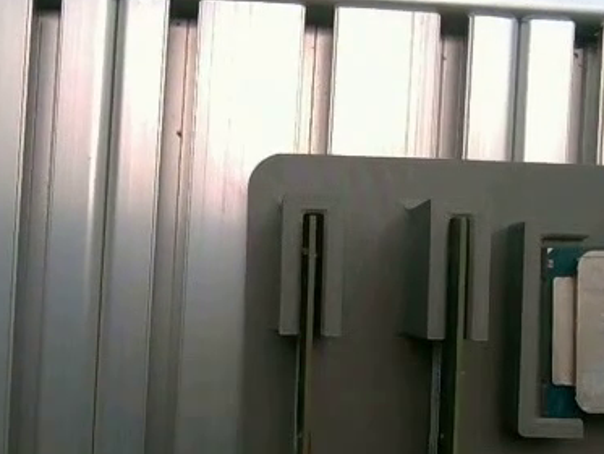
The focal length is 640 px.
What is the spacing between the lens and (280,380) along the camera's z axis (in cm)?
17.6

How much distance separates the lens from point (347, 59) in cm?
19.4

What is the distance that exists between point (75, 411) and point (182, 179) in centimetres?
7.4

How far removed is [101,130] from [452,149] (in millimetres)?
104

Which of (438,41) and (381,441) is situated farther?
(438,41)

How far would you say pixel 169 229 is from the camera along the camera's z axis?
18.6 cm

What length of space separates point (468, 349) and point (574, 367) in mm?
27

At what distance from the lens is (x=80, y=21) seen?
0.190 metres

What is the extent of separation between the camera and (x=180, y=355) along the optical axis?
0.179m

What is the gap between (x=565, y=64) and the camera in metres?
0.199

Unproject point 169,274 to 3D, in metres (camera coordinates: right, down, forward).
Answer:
(-0.039, 0.014, 0.184)

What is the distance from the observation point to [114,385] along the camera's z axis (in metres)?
0.177

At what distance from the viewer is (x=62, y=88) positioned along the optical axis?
188 mm

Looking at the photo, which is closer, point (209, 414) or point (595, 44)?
point (209, 414)

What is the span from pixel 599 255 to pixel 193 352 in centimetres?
11.3

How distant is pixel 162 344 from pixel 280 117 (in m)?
0.074

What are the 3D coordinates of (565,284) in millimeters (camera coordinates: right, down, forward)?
(69, 15, 171)

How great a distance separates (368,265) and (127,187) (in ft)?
0.240

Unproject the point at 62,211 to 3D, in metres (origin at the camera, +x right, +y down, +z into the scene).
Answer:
(-0.070, -0.005, 0.183)

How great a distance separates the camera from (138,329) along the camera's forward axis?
7.09 inches

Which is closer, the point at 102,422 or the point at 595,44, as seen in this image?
the point at 102,422
